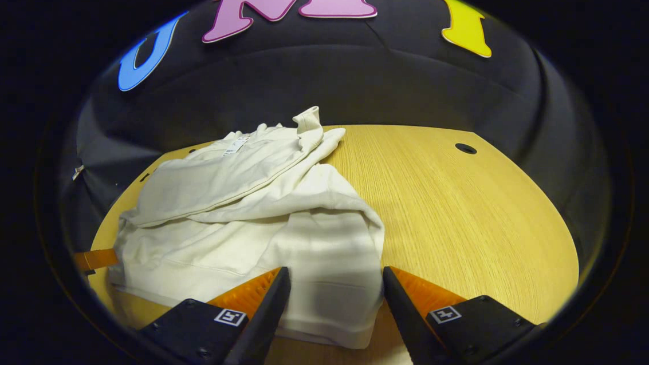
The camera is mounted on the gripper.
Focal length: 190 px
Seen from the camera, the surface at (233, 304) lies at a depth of 3 inches.
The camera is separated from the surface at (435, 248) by 6 inches.
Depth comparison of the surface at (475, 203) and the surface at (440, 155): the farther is the surface at (440, 155).
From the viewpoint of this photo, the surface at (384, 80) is 13 inches away.
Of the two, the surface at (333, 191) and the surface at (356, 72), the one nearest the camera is the surface at (333, 191).
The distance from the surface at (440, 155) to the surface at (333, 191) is 10 inches.
